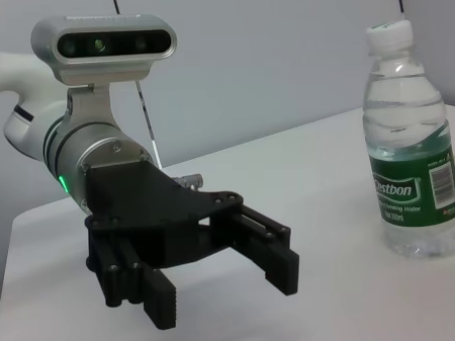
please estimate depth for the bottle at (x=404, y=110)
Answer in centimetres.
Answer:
44.3 centimeters
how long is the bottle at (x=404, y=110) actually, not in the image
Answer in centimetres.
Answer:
17.9 centimeters
